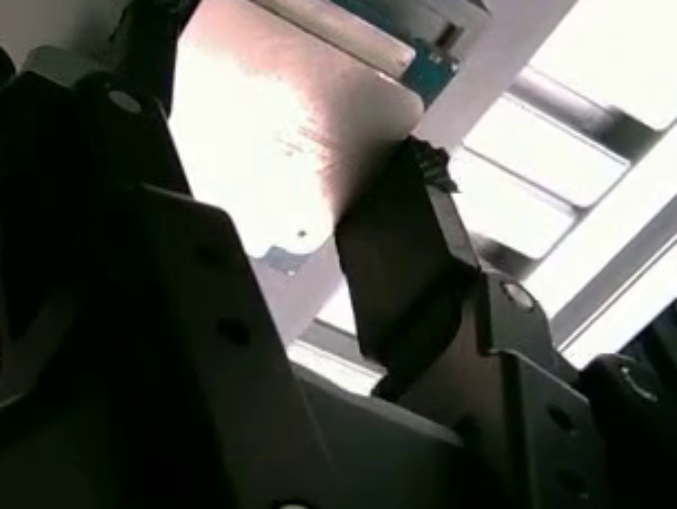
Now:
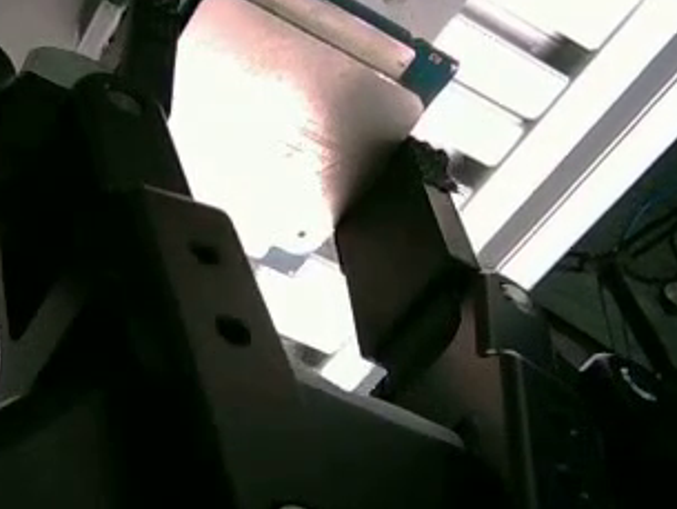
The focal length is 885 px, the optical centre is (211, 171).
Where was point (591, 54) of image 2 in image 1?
[657, 135]
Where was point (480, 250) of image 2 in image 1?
hidden
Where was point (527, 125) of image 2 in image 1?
[578, 213]
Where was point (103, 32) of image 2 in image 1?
hidden
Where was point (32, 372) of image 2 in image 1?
on the gripper
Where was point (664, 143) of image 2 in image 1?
out of view
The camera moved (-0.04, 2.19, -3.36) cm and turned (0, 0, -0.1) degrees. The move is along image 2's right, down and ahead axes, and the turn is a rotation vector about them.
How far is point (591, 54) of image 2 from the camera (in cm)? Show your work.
In image 1: (657, 135)
Lens distortion: small
With the camera's turn undone = (657, 135) rotated by (0, 0, 0.1) degrees = (657, 136)
Shift in y = 136 − 54 = 82 px
Pixels from centre = 136 − 171 = -35 px
Depth = (focal length × move down − pixels from centre × move ahead) ÷ shift = (885 × 2.19 − (-35) × (-3.36)) ÷ 82 = (1938.15 − 117.6) ÷ 82 = 1820.55 ÷ 82 = 22.2 cm
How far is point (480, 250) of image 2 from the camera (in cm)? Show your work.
In image 1: hidden, so can't triangulate
Estimated depth ≈ 25.6 cm
